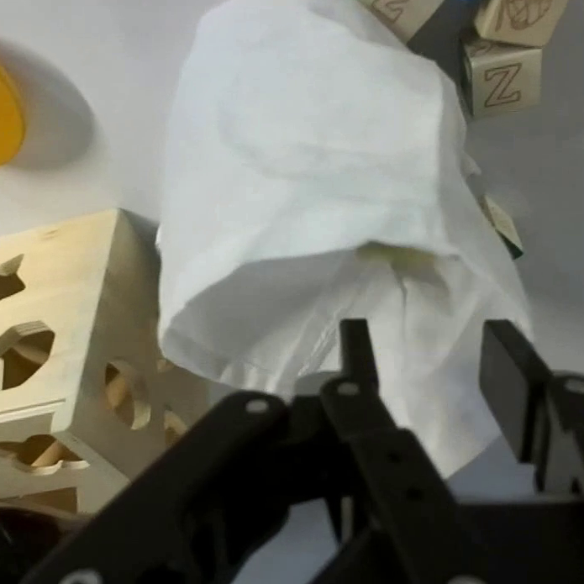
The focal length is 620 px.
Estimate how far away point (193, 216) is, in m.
0.194
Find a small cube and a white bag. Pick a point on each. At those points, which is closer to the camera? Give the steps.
Small cube: pixel (517, 19), depth ≈ 25.0 cm
White bag: pixel (315, 165), depth ≈ 18.1 cm
Comparison: 18.1 < 25.0
Answer: white bag
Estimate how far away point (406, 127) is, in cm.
18.3
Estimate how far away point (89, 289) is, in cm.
31.5
